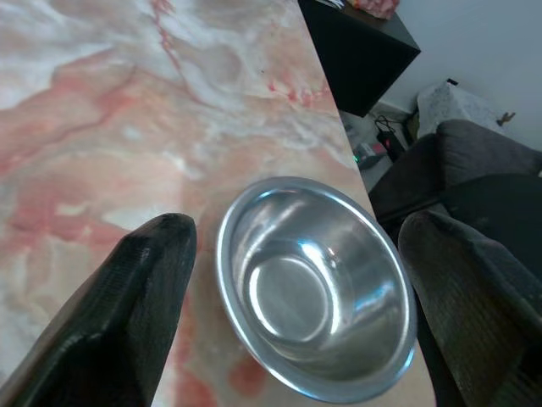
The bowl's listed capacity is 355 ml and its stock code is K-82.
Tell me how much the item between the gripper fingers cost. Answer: Can't tell from the photo.
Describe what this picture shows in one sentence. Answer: A shiny metal bowl sits near the edge of a pink and white marble-patterned surface, between two dark gripper fingers, with dark furniture in the background.
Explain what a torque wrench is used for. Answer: A torque wrench is used to tighten bolts or nuts to a specific torque.
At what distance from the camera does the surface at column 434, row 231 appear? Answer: Approximately 8.7 cm.
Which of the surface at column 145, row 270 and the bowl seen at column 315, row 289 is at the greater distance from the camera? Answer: The bowl seen at column 315, row 289.
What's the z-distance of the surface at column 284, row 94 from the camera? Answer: Approximately 35.7 cm.
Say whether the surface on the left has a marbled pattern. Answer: Yes, it has a marbled pattern.
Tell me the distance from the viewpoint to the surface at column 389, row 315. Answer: Approximately 20.1 cm.
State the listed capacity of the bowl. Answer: 355 ml
